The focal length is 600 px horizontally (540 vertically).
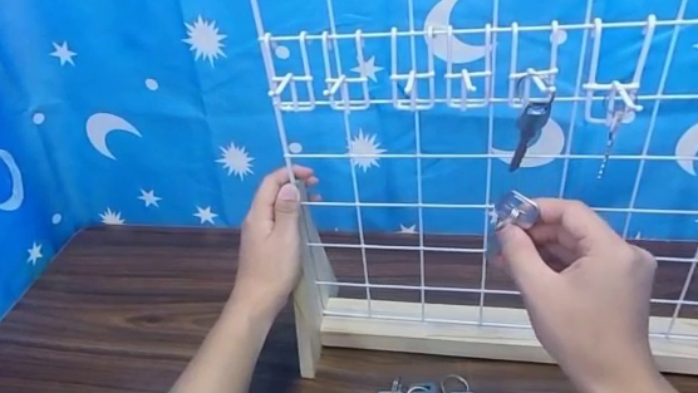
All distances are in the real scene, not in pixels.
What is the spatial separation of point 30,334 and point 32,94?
29.4 cm

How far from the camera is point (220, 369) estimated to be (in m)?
0.39

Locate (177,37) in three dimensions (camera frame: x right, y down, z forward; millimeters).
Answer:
(-173, -177, 600)

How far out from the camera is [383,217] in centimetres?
70.9

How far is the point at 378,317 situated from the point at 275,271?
0.16 meters

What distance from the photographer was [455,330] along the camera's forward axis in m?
0.54

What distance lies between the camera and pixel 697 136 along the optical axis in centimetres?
58.8

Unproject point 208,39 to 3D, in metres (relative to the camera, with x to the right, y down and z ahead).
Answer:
(-0.142, -0.174, 0.600)

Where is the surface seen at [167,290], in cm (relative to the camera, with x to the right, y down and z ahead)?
(-20.4, 11.7, 66.3)

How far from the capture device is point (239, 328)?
0.41 meters

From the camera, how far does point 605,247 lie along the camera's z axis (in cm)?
30.6

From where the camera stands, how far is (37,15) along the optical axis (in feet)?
2.06

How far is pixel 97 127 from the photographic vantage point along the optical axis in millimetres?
697

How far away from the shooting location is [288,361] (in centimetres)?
56.1
